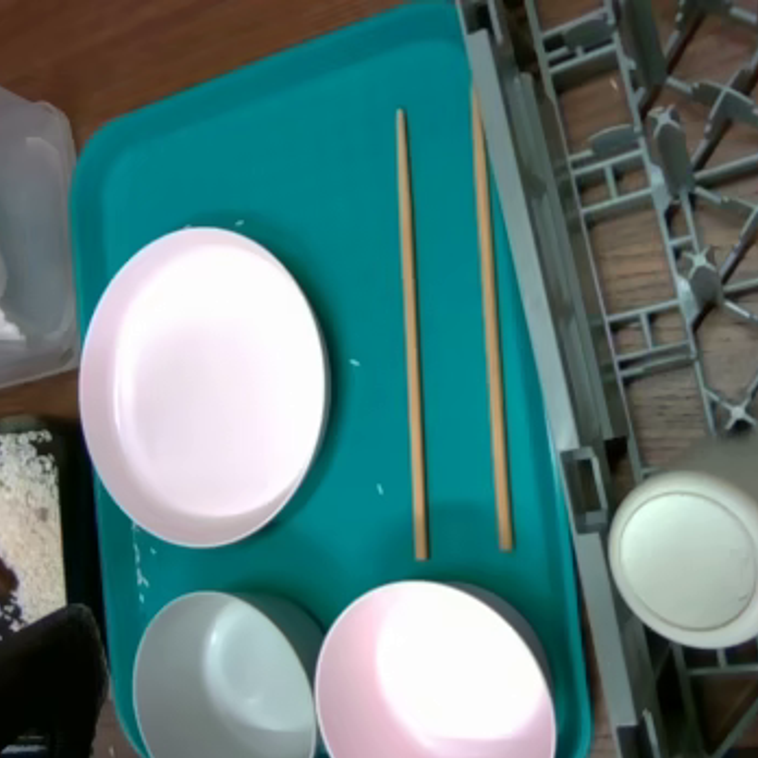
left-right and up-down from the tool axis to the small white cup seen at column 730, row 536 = right 8.8 cm and down 5.7 cm
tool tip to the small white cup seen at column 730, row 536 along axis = 10.2 cm
